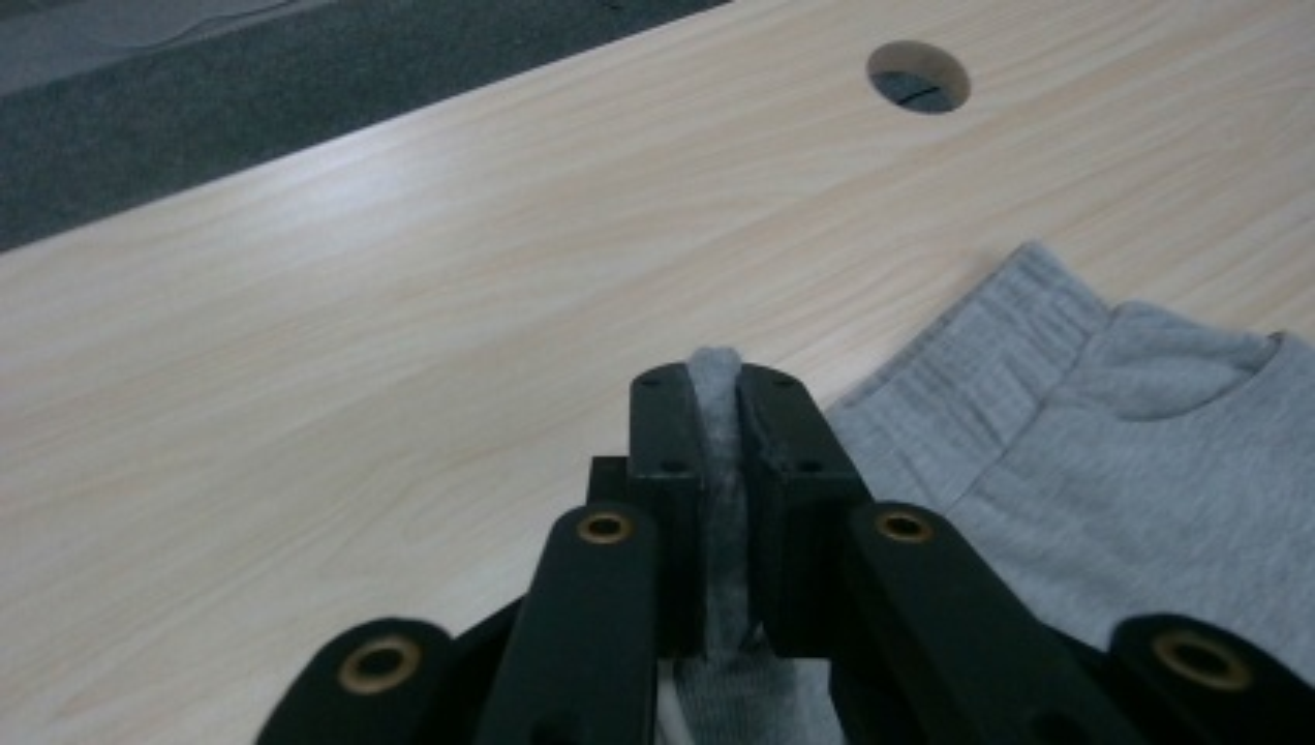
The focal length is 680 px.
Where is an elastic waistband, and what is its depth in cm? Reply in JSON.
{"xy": [928, 420], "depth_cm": 23.3}
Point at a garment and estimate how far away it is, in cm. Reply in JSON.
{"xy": [1093, 426], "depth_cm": 23.5}
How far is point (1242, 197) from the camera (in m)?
0.300
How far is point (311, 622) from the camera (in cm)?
19.7
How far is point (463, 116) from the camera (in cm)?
29.0
